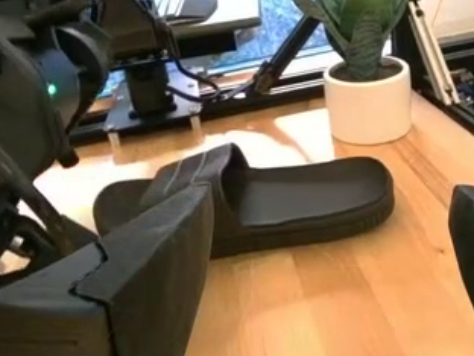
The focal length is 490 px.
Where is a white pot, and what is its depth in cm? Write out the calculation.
Location: (368, 107)
Endpoints: (327, 105), (410, 97)
Apparent span = sqrt((410 - 327)**2 + (105 - 97)**2) = 83 px
Physical span ~ 9.3 cm
Depth = focal length * physical span / apparent span = 490 * 9.3 / 83 = 54.9 cm
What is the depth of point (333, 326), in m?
0.327
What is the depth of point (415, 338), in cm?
31.0
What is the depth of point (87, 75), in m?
0.291
